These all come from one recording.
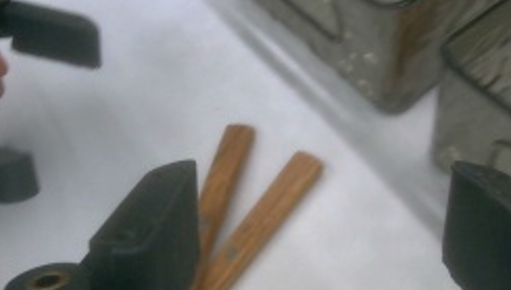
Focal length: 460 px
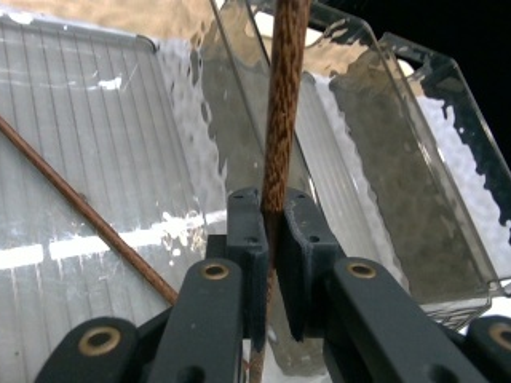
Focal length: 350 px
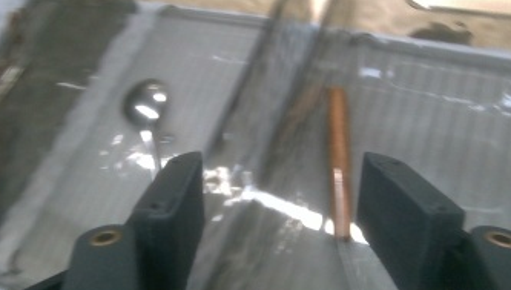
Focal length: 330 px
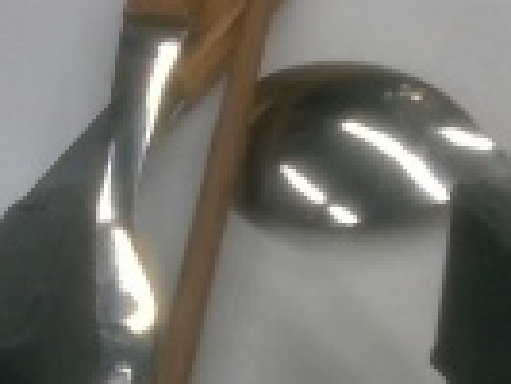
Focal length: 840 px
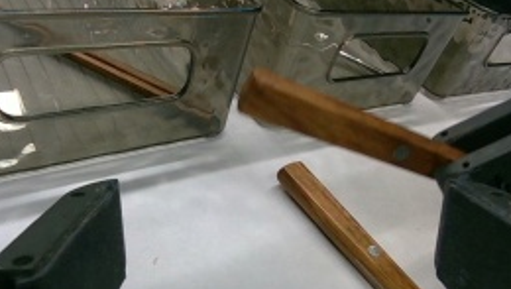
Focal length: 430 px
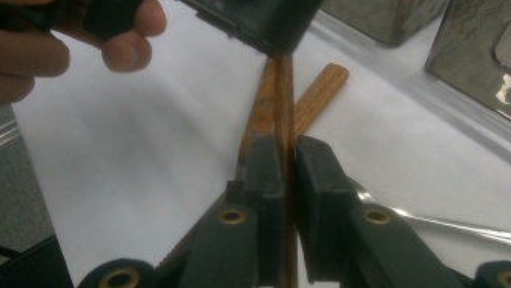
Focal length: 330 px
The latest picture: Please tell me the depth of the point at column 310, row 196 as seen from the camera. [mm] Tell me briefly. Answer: About 76 mm from the camera.
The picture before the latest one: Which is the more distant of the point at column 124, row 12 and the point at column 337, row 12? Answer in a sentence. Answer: My answer is the point at column 337, row 12.
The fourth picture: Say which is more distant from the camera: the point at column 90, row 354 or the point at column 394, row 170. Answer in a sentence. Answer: The point at column 394, row 170 is further.
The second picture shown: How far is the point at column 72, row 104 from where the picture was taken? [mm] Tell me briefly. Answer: About 210 mm.
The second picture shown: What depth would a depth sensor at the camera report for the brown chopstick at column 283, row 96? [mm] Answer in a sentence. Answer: That's 78 mm.
